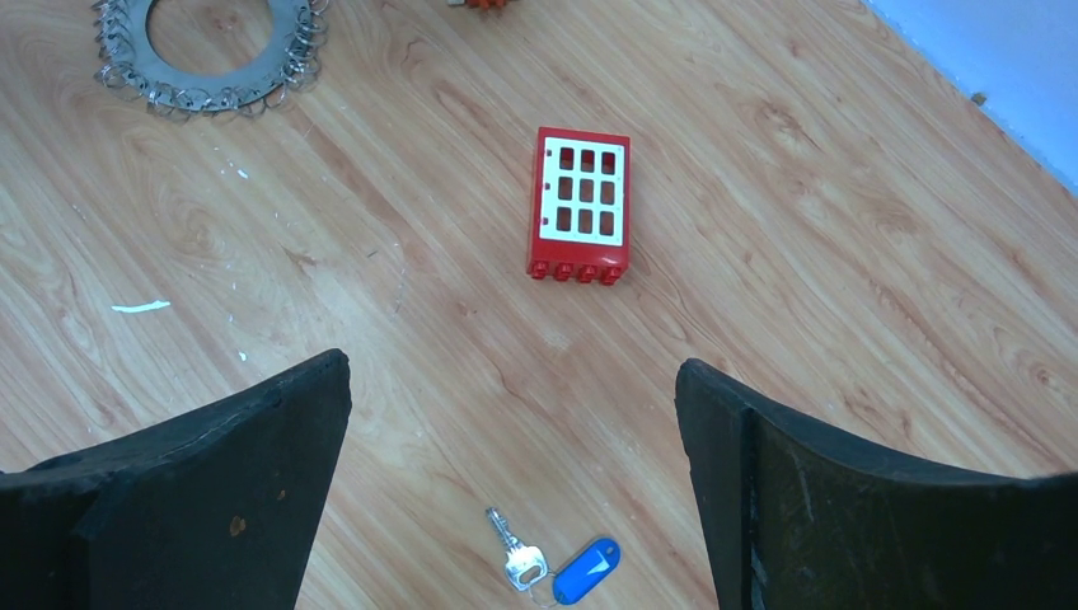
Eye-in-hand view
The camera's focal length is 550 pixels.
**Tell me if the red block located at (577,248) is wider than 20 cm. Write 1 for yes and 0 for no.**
0

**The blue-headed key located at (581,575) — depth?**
Roughly 32.7 cm.

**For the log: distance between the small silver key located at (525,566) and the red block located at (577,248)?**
Roughly 19.9 cm.

